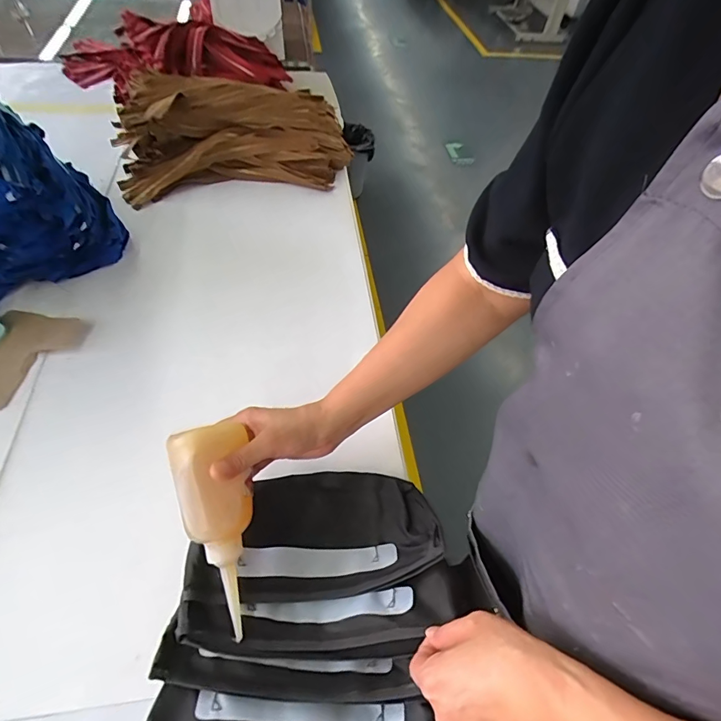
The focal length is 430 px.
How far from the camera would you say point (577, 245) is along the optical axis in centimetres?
21.9

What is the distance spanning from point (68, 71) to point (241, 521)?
128.9cm

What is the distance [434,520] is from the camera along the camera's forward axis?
1.381ft

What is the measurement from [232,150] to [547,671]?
894mm

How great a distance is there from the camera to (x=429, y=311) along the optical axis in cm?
40.3

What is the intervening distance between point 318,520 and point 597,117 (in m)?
0.40

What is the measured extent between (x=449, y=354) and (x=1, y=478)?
1.666 ft

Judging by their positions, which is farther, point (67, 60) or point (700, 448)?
point (67, 60)

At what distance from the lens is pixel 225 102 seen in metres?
0.83

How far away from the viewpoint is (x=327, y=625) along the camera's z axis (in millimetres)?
377

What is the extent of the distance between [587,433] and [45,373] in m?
0.62

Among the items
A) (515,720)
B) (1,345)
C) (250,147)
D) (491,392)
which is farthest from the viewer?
(491,392)

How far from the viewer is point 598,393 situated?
7.53 inches

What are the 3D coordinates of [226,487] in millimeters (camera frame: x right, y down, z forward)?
(-113, 107, 363)

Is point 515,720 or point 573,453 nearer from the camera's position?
point 573,453

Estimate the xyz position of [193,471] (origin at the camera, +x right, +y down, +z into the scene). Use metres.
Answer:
(-0.139, 0.092, 0.358)

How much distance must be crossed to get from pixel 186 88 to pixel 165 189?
8.14 inches

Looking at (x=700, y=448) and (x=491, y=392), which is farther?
(x=491, y=392)

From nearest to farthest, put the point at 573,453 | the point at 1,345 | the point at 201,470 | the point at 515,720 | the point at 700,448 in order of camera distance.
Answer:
the point at 700,448, the point at 573,453, the point at 515,720, the point at 201,470, the point at 1,345

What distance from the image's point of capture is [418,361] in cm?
41.2

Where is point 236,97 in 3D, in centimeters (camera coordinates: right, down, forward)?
(-24.1, -51.1, 83.4)

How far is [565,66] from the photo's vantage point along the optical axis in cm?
23.4

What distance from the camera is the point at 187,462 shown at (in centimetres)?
35.7
